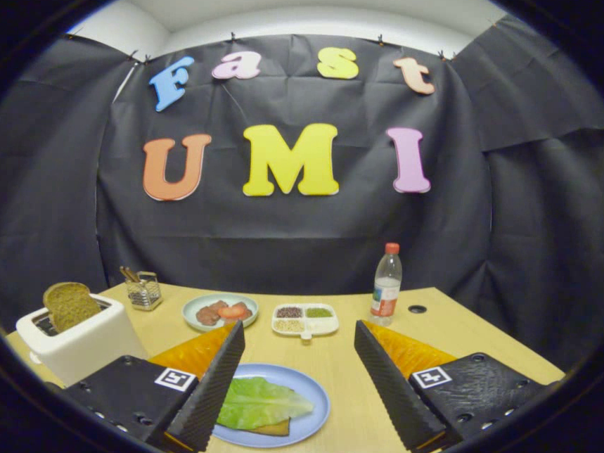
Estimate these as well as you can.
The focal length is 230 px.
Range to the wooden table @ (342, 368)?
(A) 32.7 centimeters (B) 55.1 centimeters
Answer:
A
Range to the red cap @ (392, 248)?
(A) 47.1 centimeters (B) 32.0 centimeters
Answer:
A
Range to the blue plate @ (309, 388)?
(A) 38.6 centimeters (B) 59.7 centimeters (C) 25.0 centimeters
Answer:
C
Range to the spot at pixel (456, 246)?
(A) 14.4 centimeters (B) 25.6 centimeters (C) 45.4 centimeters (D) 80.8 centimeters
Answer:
D
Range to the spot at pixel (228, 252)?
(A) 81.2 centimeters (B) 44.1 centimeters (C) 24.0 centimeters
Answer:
A
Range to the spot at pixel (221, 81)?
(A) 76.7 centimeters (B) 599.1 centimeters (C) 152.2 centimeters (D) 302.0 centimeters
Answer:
A
